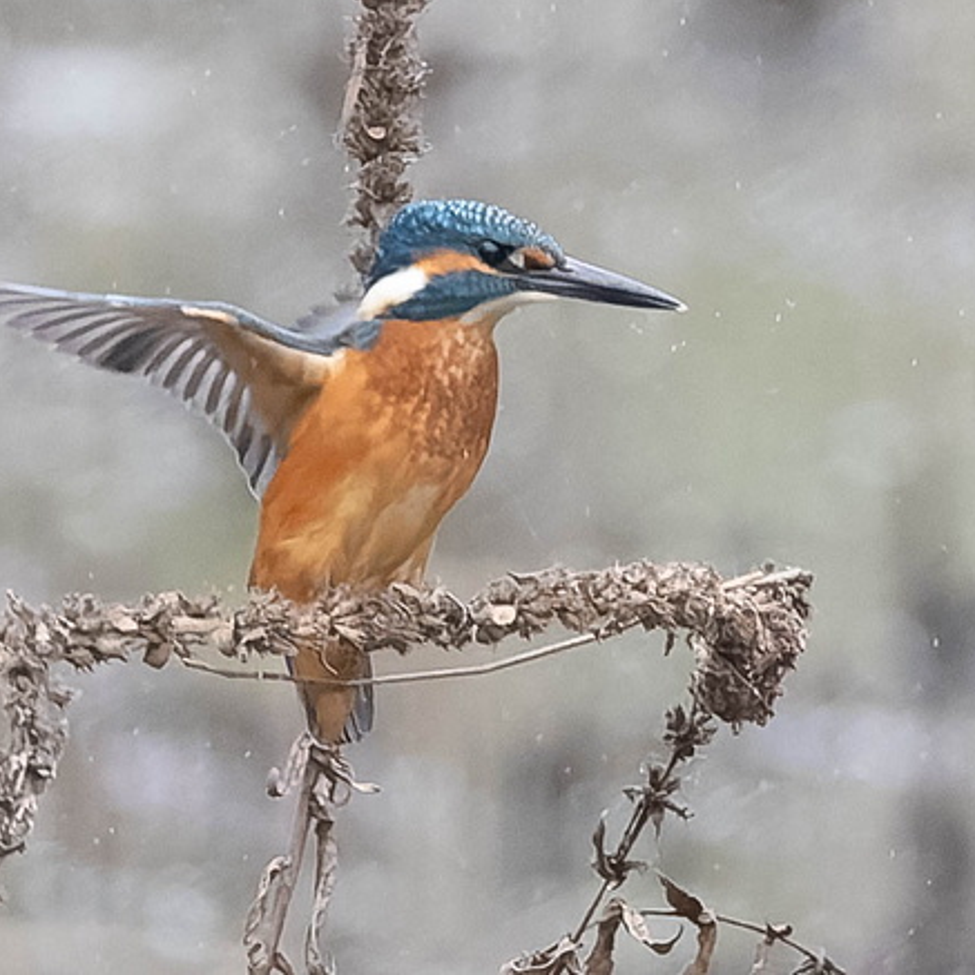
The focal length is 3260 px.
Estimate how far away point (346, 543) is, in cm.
78.6
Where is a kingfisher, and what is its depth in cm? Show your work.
Pixel: (344, 404)
Edge pixels: (237, 445), (641, 284)
Apparent span = sqrt((641 - 237)**2 + (445 - 284)**2) = 435 px
Real span ~ 10.5 cm
Distance = focal length * real span / apparent span = 3260 * 10.5 / 435 = 78.7 cm
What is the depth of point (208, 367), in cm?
79.3
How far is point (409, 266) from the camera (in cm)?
77.7
